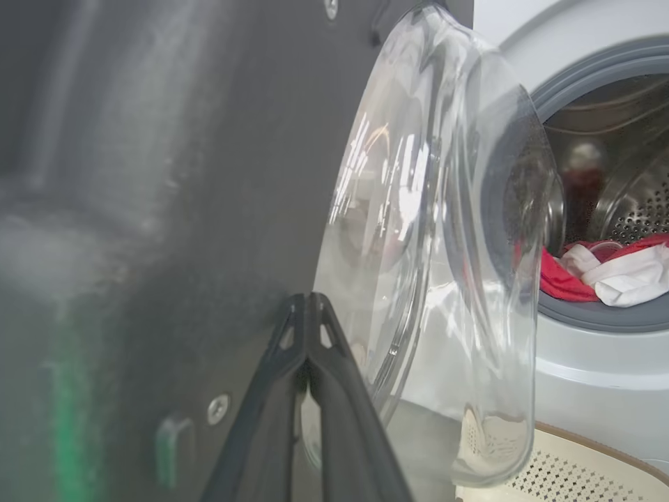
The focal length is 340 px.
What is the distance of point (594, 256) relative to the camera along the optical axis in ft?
1.847

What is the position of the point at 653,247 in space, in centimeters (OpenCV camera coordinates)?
(45.9, -0.6, 49.4)

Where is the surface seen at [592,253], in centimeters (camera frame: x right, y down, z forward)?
(41.9, 0.5, 56.1)

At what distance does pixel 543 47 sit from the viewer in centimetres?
37.1

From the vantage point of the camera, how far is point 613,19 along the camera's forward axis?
0.337 meters

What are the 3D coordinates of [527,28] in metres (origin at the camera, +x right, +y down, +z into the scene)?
(0.198, -0.228, 0.360)

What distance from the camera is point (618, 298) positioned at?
0.480 metres

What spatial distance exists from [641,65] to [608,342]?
350 mm

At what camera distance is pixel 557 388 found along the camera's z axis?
20.40 inches

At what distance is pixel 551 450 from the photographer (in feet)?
1.748

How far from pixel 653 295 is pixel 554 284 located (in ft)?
0.385

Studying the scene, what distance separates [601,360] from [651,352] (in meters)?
0.059

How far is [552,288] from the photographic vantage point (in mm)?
512

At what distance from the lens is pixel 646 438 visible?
1.594ft

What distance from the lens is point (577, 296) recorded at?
502 mm
